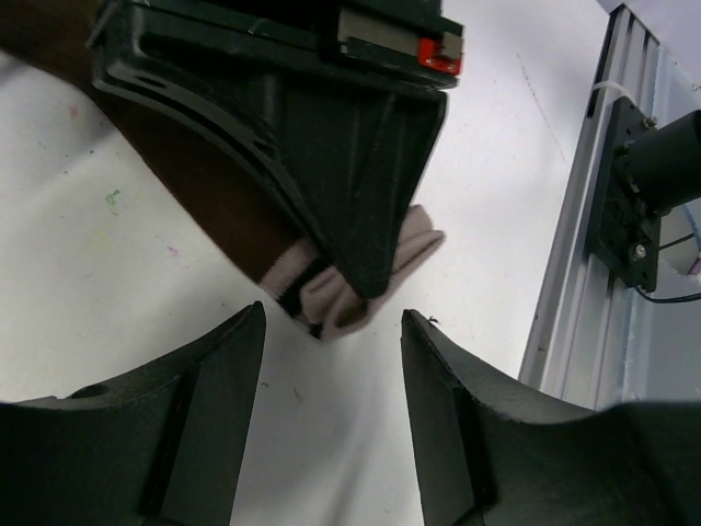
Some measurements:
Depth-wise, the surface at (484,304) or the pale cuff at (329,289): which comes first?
Should be the pale cuff at (329,289).
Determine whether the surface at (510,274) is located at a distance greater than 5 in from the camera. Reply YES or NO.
YES
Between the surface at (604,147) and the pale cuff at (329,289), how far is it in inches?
Around 13 in.
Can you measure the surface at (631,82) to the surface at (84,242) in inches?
My estimate is 21 in.
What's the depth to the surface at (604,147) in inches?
Somewhere near 14 in.
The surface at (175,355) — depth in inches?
Maybe 4 in.
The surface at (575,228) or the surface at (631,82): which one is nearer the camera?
the surface at (575,228)
